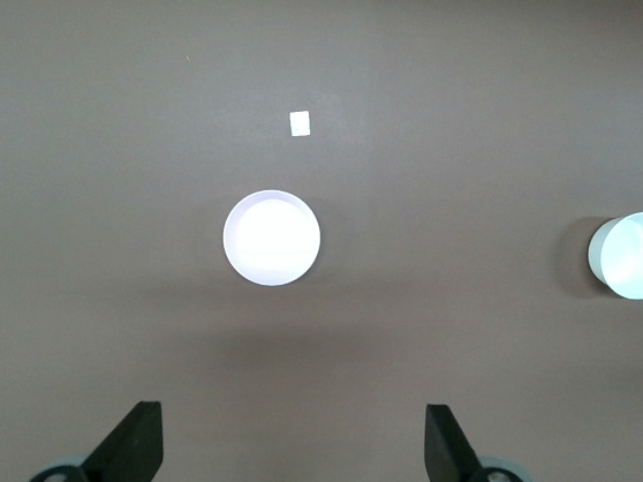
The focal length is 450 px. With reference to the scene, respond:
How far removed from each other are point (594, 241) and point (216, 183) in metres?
0.53

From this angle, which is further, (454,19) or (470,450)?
(454,19)

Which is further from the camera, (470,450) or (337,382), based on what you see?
(337,382)

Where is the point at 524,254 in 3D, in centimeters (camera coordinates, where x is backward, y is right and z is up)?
(-62.5, 28.7, -1.9)

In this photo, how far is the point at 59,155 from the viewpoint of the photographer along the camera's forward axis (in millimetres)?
566

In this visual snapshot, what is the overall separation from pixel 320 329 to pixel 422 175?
25.1 cm

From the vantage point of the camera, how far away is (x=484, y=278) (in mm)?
626

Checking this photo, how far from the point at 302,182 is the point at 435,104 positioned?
0.671 ft

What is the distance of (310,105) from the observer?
1.905 feet

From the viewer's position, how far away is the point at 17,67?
0.55 meters

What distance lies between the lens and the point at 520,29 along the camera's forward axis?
58.7cm

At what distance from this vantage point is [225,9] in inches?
22.00

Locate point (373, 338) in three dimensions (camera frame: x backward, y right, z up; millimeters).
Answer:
(-625, 73, -137)

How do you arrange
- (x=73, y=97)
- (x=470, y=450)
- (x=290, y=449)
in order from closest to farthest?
(x=470, y=450) → (x=73, y=97) → (x=290, y=449)

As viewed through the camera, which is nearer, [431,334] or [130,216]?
[130,216]

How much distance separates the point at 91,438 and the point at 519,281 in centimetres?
63.7

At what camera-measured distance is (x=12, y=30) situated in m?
0.54

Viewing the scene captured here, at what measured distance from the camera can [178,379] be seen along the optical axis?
2.008 feet

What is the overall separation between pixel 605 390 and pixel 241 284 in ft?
1.84

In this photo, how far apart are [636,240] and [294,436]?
0.56 metres

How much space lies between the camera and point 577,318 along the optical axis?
64.3 centimetres

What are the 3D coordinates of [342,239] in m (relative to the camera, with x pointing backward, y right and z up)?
(-0.605, 0.029, 0.002)

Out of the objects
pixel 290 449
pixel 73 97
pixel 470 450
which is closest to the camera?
pixel 470 450
